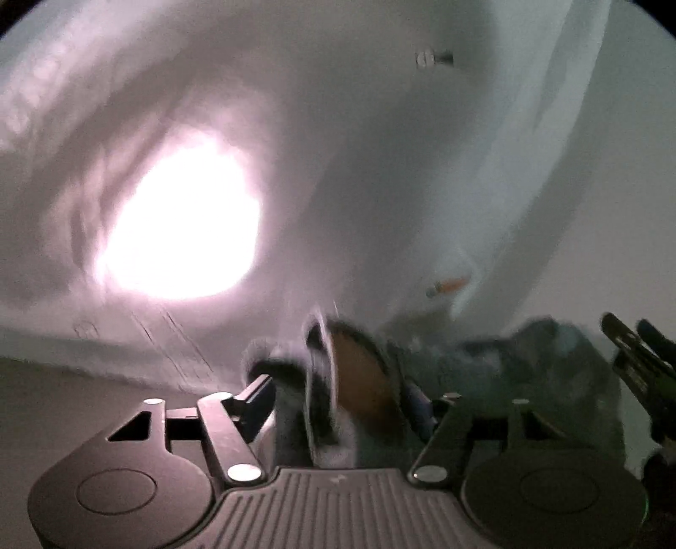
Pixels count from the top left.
Query: What's the depth to the surface at (x=196, y=92)? (Unit: centimetres)
Result: 19.8 centimetres
Query: What's the depth to the surface at (x=382, y=200)? (Unit: centimetres)
Result: 32.2 centimetres
Query: What's the depth to the surface at (x=442, y=457)? (Unit: centimetres)
Result: 6.4 centimetres
Query: What's the depth to the surface at (x=393, y=245)? (Unit: centimetres)
Result: 36.1 centimetres
